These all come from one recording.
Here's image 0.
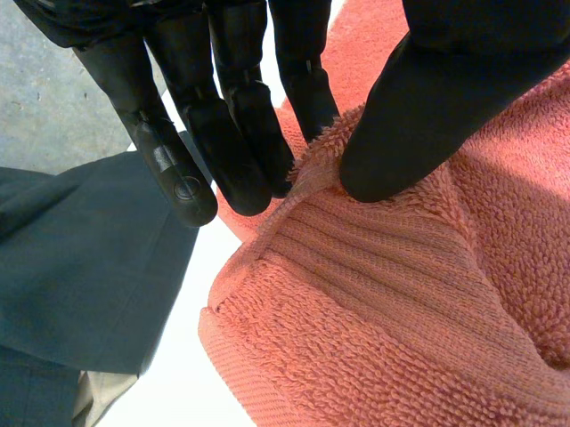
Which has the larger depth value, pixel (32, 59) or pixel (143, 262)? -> pixel (32, 59)
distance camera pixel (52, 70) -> about 54.3cm
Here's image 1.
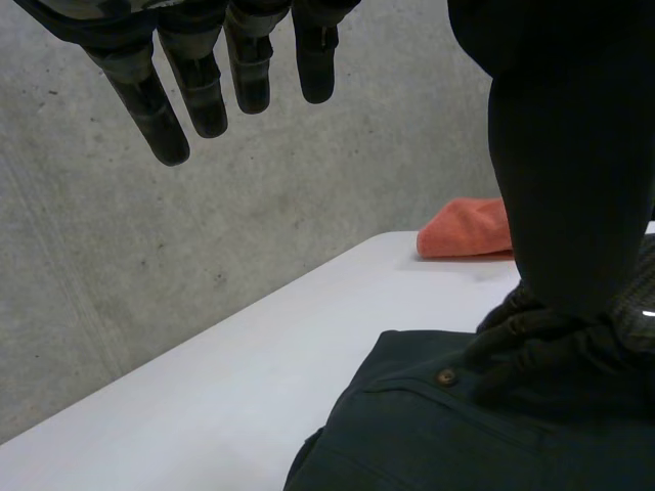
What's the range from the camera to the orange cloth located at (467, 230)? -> about 64.2cm
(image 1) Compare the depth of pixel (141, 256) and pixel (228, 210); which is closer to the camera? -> pixel (141, 256)
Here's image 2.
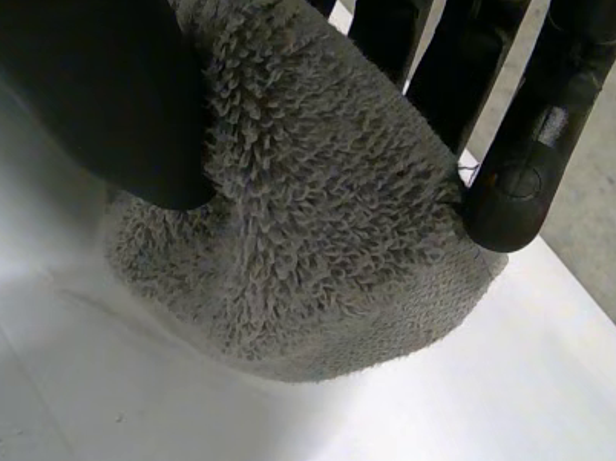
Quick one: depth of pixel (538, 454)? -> about 30.9cm
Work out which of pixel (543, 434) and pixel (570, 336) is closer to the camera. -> pixel (543, 434)
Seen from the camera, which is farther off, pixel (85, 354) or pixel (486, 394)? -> pixel (486, 394)
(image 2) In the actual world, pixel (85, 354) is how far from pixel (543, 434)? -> about 25.8cm
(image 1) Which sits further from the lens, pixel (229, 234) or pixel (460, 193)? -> pixel (460, 193)
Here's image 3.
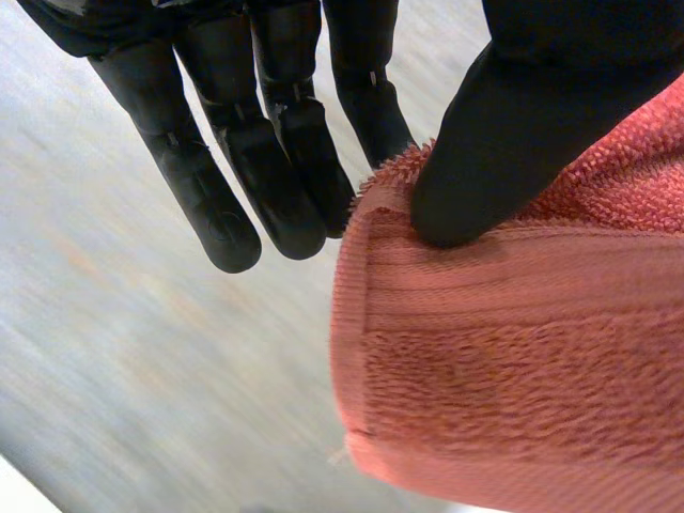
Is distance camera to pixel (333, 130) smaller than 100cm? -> yes
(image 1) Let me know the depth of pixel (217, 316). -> about 73.1cm
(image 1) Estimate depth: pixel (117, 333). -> about 62.3cm
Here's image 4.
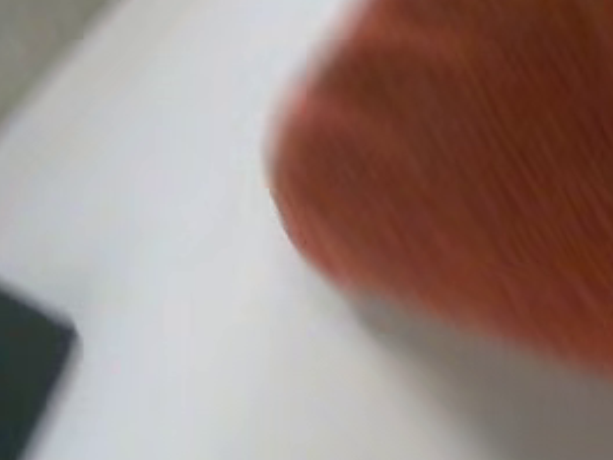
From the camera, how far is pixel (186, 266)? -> about 32.7cm
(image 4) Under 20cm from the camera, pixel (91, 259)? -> no
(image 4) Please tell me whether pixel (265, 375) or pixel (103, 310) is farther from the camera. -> pixel (103, 310)
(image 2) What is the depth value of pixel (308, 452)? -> about 20.7cm
